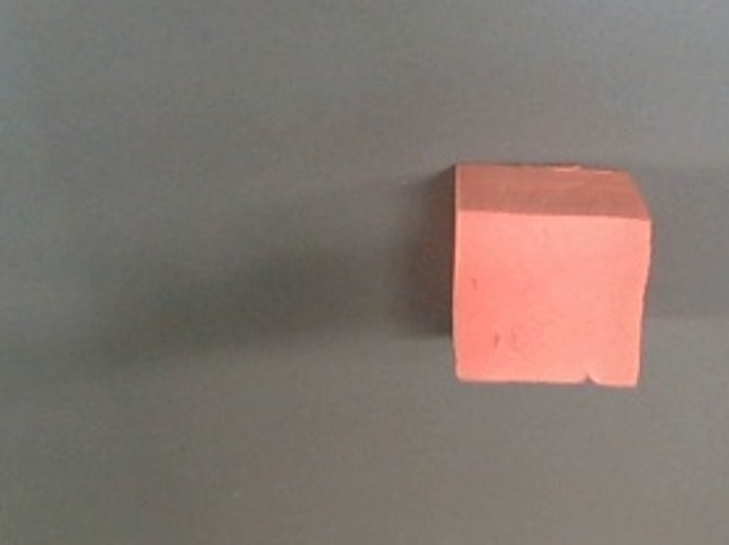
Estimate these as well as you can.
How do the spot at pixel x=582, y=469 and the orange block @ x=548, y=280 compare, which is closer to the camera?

The orange block @ x=548, y=280

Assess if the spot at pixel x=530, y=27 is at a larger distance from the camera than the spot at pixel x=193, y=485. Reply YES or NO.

NO

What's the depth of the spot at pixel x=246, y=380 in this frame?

41.1 cm

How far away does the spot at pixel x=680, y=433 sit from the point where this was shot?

40.0 cm

